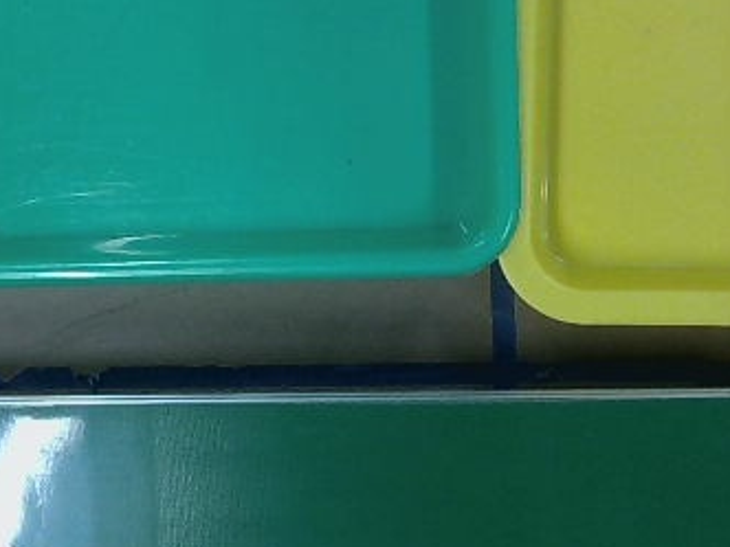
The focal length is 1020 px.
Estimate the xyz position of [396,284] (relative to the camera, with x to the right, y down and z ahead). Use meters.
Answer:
(0.014, 0.005, 0.442)

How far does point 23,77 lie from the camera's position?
442 millimetres

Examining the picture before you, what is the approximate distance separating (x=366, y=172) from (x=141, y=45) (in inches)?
4.25

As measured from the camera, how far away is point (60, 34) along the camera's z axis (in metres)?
0.44

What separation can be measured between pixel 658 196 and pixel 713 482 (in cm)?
12.8

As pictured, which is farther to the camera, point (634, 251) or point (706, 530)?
point (634, 251)

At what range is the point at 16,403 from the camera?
380 millimetres

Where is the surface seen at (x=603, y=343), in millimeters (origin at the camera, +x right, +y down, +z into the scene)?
(103, 30, 439)

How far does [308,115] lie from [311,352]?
101 mm

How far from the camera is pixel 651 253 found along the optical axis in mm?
435

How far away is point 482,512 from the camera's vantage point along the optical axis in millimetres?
373

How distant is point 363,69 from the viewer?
434mm

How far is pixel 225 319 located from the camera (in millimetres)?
446

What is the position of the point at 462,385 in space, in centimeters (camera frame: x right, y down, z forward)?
(4.3, 4.9, 44.2)

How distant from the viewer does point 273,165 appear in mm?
438

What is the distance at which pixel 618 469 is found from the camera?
370 millimetres

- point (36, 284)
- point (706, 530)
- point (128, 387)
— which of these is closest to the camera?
point (706, 530)

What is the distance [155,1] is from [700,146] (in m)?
0.24

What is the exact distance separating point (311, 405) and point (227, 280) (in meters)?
0.07

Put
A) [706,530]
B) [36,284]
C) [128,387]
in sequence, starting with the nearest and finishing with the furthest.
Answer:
[706,530] < [36,284] < [128,387]

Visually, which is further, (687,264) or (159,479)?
(687,264)

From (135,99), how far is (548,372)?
211 millimetres

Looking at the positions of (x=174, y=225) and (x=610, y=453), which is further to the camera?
(x=174, y=225)
